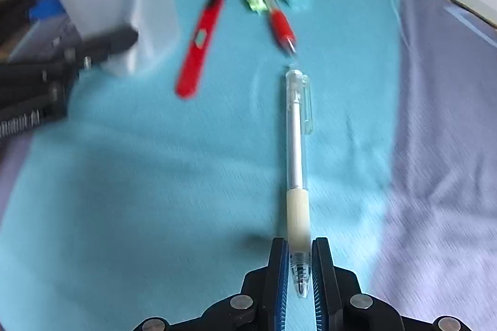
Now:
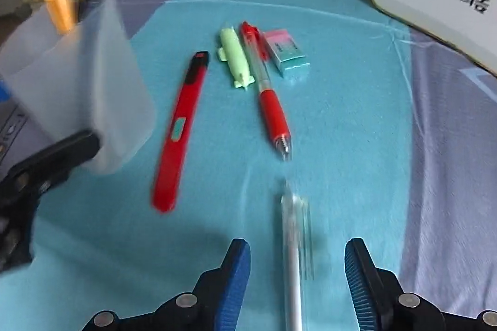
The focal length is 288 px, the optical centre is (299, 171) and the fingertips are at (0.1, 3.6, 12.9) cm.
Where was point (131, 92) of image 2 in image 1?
[163, 6]
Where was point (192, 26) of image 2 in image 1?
out of view
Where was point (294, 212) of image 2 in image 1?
[296, 82]
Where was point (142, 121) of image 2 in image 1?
[170, 31]
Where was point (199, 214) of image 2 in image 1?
[217, 98]
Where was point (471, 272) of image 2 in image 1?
[460, 155]
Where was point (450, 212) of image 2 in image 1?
[437, 106]
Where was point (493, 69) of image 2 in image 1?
[475, 10]
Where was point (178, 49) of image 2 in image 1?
out of view
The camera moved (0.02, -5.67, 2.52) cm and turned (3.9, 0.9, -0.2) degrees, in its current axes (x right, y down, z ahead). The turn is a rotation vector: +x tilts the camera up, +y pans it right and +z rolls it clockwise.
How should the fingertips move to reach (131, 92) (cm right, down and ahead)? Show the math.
In image 1: (163, 6)
Lens distortion: too large to triangulate
Estimated depth ≈ 13.8 cm
Right of the camera ≈ -9.5 cm
Down from the camera ≈ -4.5 cm
From the fingertips = (right, down, depth) - fingertips = (-9.5, -4.5, 13.8) - (0.1, 3.6, 12.9) = (-9.6, -8.1, 0.9) cm
Between the fingers? no
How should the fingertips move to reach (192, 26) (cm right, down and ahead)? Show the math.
In image 1: out of view, so can't triangulate
Estimated depth ≈ 22.1 cm
Right of the camera ≈ -9.5 cm
Down from the camera ≈ -13.0 cm
From the fingertips = (right, down, depth) - fingertips = (-9.5, -13.0, 22.1) - (0.1, 3.6, 12.9) = (-9.6, -16.6, 9.2) cm
Between the fingers? no
